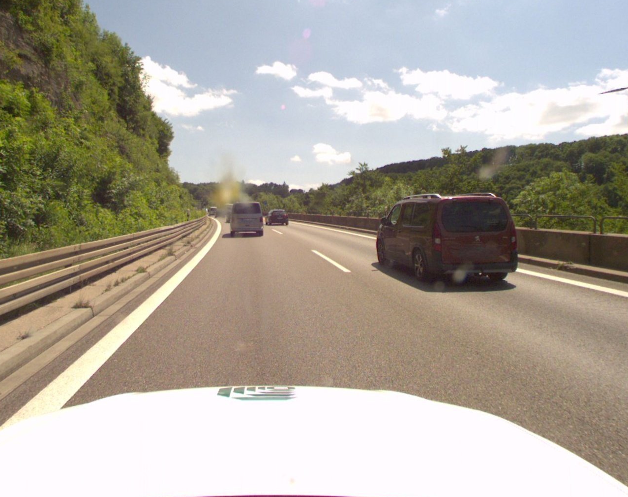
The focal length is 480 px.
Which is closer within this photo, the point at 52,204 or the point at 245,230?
the point at 52,204

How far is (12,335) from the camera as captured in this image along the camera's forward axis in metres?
5.11

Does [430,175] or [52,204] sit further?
[430,175]

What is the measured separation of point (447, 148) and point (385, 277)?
34.9 metres

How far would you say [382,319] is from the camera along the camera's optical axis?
22.2ft

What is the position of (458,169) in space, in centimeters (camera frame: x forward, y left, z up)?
(4387, -1234, 703)

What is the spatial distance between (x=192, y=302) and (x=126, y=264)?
4594 millimetres

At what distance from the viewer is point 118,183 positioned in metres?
16.9

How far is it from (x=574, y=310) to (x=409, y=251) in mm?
3826

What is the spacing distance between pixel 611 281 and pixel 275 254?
8.92 metres

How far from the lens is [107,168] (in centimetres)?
1686

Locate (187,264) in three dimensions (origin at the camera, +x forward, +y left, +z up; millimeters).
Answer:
(13257, 3673, -431)

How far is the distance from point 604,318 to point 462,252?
259cm

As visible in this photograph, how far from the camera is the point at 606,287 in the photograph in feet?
31.2

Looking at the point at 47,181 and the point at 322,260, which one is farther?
the point at 322,260

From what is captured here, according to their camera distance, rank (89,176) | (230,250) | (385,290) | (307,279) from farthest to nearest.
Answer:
(230,250) > (89,176) > (307,279) > (385,290)

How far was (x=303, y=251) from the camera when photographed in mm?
17022

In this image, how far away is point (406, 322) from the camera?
22.0ft

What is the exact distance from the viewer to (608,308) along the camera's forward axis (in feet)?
25.9

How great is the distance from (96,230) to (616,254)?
12.1 metres

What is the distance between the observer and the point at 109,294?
306 inches

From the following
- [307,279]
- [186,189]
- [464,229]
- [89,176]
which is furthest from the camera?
[186,189]

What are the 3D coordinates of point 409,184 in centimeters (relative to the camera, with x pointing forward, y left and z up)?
(4882, -905, 639)
